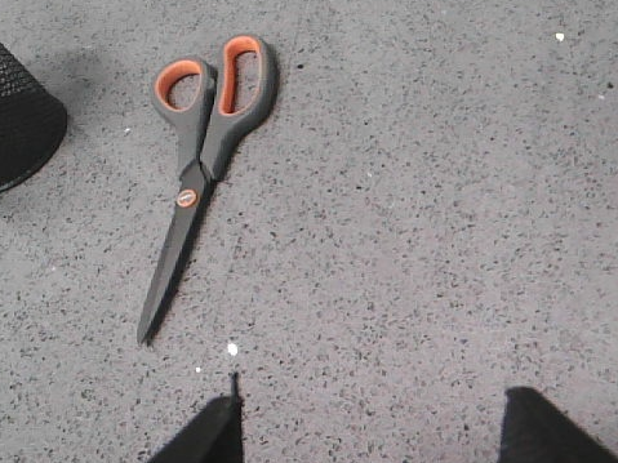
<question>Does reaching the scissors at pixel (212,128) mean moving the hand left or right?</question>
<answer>Hmm, left.</answer>
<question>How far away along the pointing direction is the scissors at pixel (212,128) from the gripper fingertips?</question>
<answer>That'd be 262 mm.</answer>
